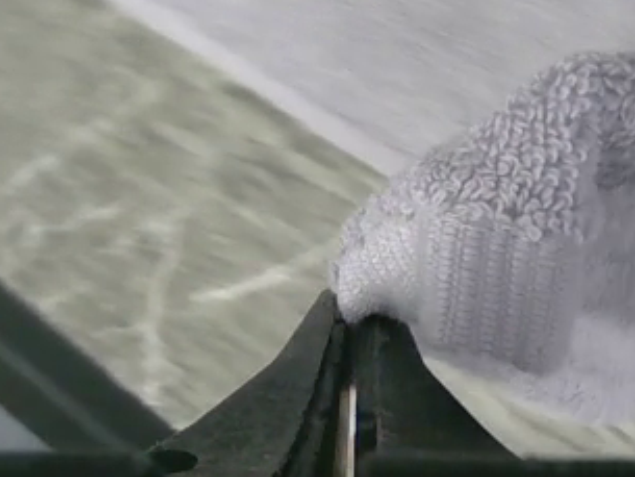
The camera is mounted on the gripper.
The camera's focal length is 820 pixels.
How far back from the lens is the spot at pixel (559, 171), in centimetres? Return JSON. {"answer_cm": 12.3}
How far back from the lens is the spot at pixel (519, 340), in centimetres? Return JSON. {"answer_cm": 13.3}
How far back from the lens is the spot at pixel (213, 53), in centimetres? Return JSON. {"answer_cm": 25.9}
How far back from the lens is the spot at pixel (450, 63), in centimetres? Return JSON. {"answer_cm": 21.4}
How far back from the lens is the spot at pixel (531, 46), in centimetres? Return JSON. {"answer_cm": 19.9}
How far back from the lens is the spot at pixel (475, 400), in centimetres? Return JSON. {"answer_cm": 28.6}
What's the camera's distance to the spot at pixel (409, 28), in centimetres? Return JSON. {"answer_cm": 21.4}
Kindly provide the distance between the spot at pixel (475, 400) and the spot at pixel (519, 340). (Unit: centimetres) Return JSON. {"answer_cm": 15.9}
